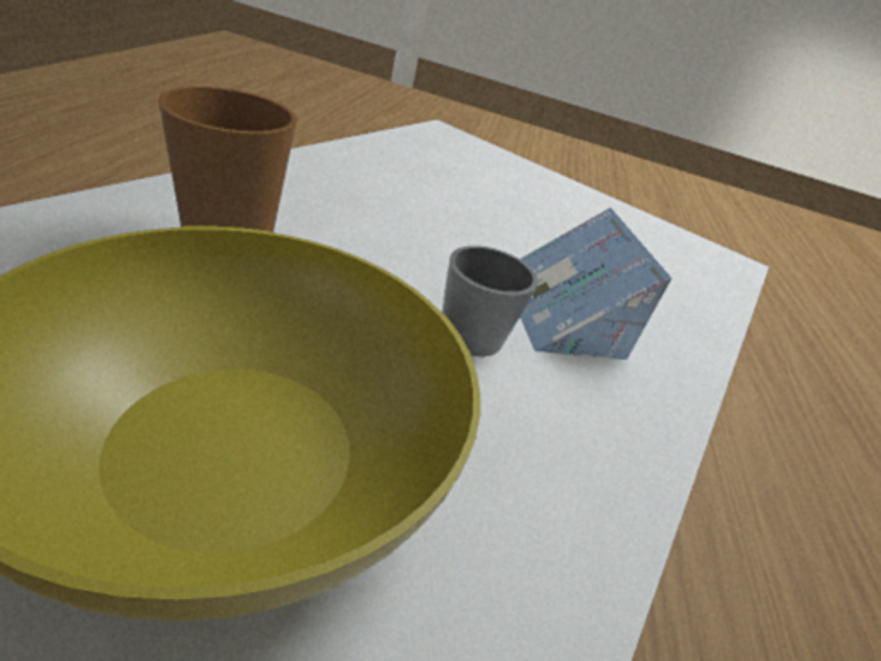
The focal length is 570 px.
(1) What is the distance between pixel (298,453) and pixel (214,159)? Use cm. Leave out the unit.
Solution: 16.4
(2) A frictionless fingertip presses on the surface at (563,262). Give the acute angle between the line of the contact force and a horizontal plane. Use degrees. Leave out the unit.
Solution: 46
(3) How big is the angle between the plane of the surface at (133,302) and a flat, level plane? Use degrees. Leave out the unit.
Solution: 52
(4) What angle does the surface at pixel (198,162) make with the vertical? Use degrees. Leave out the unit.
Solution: 7
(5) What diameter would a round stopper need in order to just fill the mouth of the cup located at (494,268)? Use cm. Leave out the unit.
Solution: 4.9
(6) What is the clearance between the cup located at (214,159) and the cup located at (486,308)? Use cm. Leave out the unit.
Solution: 11.0
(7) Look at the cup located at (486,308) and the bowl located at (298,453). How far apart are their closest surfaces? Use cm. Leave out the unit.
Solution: 4.4
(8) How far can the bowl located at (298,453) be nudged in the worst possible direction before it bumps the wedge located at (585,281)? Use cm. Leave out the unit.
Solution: 11.1
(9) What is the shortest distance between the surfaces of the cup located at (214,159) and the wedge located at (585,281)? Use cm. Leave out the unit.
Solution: 17.3
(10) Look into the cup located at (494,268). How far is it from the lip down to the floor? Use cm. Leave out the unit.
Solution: 4.3
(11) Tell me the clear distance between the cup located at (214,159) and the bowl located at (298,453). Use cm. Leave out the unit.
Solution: 3.7
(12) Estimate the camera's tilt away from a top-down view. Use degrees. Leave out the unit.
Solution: 55
